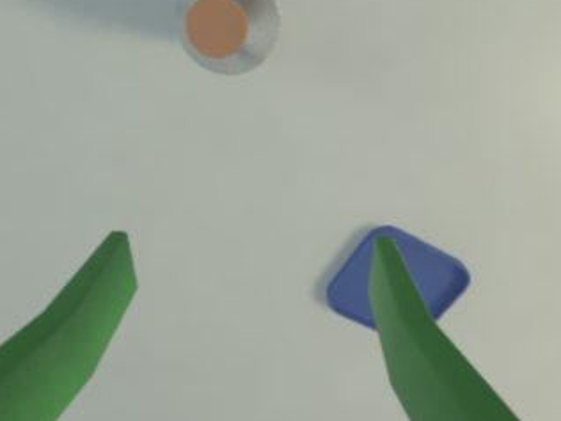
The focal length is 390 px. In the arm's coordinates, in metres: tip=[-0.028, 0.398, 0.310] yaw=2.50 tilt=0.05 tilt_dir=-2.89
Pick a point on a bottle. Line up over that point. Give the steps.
Bottle: at (226, 22)
Going straight down, the gripper lands at: (272, 77)
Gap right in the image: about -0.019 m
Gap up in the image: about 0.052 m
Image right, in the arm's axes = (cos(yaw), sin(yaw)) = (cos(2.50), sin(2.50)) = (-0.801, 0.598)
Image up, in the arm's axes = (-sin(yaw), cos(yaw)) = (-0.598, -0.801)
Move = gap right * image right + gap up * image up = -0.019 * (-0.801, 0.598) + 0.052 * (-0.598, -0.801) = (-0.016, -0.053) m
New position = tip + move = (-0.028, 0.398) + (-0.016, -0.053) = (-0.044, 0.345) m
Distance to move = sqrt((-0.016)^2 + (-0.053)^2) = 0.055 m
Lined up before moving (within 0.02 m)? 0.055 >= 0.02, so no
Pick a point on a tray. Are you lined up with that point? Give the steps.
Tray: at (425, 265)
Going straight down, the gripper lands at: (272, 77)
Gap right in the image: about 0.161 m
Gap up in the image: about -0.199 m
Image right, in the arm's axes = (cos(yaw), sin(yaw)) = (cos(2.50), sin(2.50)) = (-0.801, 0.598)
Image up, in the arm's axes = (-sin(yaw), cos(yaw)) = (-0.598, -0.801)
Move = gap right * image right + gap up * image up = 0.161 * (-0.801, 0.598) + (-0.199) * (-0.598, -0.801) = (-0.010, 0.256) m
New position = tip + move = (-0.028, 0.398) + (-0.010, 0.256) = (-0.038, 0.654) m
Distance to move = sqrt((-0.010)^2 + 0.256^2) = 0.256 m
Lined up (within 0.02 m)? 0.256 >= 0.02, so no
